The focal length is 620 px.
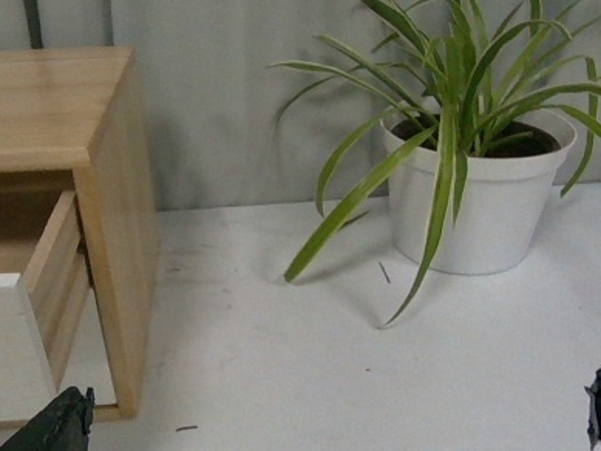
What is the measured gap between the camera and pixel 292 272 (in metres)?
0.583

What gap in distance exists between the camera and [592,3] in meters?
0.649

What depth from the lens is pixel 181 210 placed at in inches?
28.61

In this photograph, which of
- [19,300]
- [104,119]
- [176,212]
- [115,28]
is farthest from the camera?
[176,212]

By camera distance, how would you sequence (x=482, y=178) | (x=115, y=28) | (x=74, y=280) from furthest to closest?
(x=115, y=28)
(x=482, y=178)
(x=74, y=280)

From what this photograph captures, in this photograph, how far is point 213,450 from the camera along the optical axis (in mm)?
420

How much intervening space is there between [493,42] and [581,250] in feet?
0.824

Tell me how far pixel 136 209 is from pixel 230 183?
0.697 ft

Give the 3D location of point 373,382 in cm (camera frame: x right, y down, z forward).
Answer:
(5.6, 12.3, 48.1)

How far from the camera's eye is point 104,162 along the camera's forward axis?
382 millimetres

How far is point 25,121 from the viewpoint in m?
0.379

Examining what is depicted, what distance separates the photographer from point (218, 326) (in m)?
0.540

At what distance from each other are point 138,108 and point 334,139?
0.236m

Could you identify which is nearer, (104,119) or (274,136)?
(104,119)

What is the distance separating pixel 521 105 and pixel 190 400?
39.4cm

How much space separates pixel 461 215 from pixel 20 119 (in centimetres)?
38.2

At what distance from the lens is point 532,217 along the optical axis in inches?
23.44

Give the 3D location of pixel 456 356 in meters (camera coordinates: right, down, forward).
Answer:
(0.128, 0.108, 0.509)

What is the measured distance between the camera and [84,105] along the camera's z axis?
15.97 inches

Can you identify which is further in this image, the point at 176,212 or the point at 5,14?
the point at 176,212

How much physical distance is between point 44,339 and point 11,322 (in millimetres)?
20

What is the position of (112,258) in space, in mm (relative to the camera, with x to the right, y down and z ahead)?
(-120, 21, 385)

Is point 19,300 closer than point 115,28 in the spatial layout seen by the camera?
Yes
